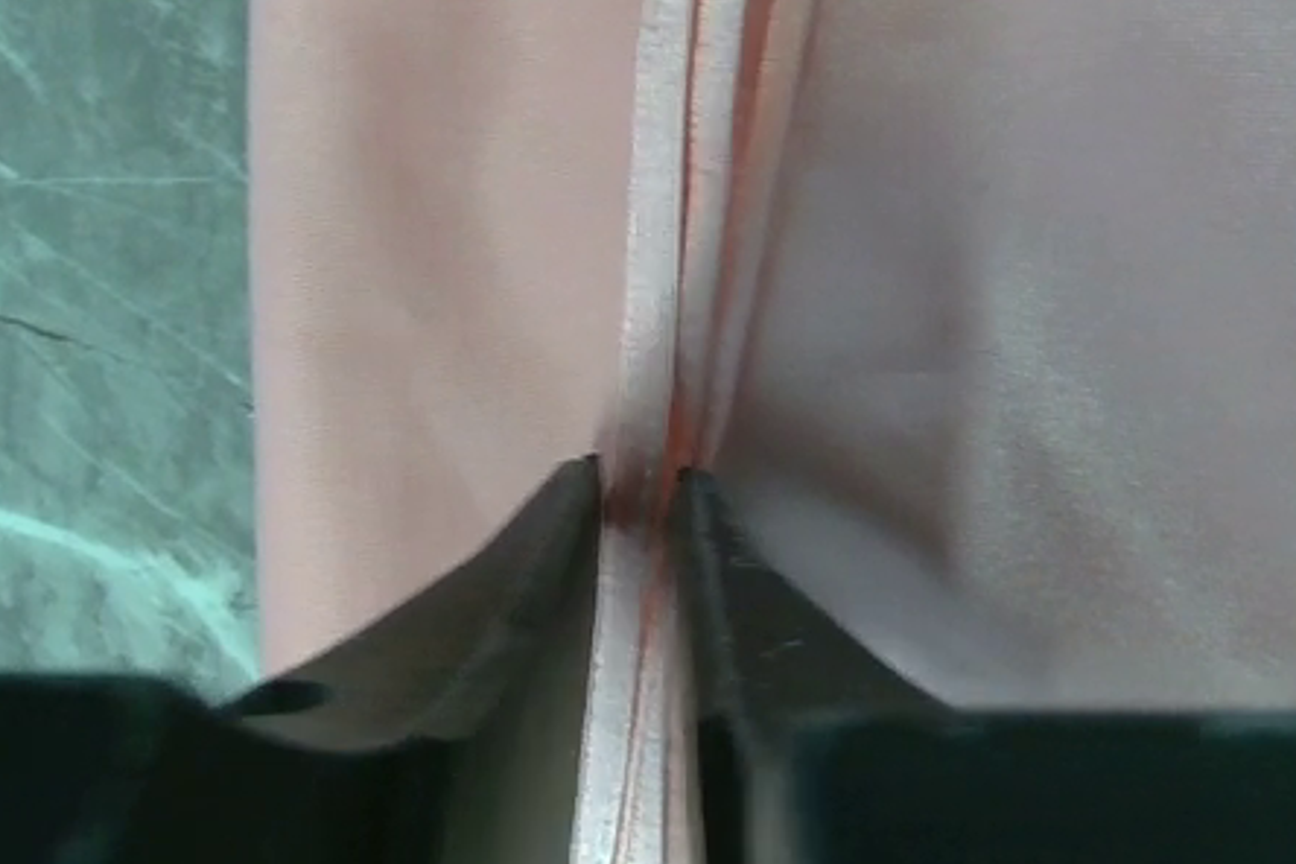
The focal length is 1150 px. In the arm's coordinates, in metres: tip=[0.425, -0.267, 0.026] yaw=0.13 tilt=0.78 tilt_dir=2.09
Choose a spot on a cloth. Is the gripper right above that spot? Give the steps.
Cloth: pixel (1169, 345)
Where the gripper would land: (636, 496)
Offset right in the picture: about 0.063 m
Offset up in the picture: about 0.024 m
Picture right, in the arm's axes = (cos(yaw), sin(yaw)) = (cos(0.13), sin(0.13)) = (0.992, 0.130)
Picture up, in the arm's axes = (-sin(yaw), cos(yaw)) = (-0.130, 0.992)
Move = offset right * picture right + offset up * picture up = 0.063 * (0.992, 0.130) + 0.024 * (-0.130, 0.992) = (0.059, 0.032) m
Goal = tip + move = (0.425, -0.267) + (0.059, 0.032) = (0.484, -0.235) m
Length of the move = sqrt(0.059^2 + 0.032^2) = 0.067 m
Lined up (within 0.02 m)? 0.067 >= 0.02, so no
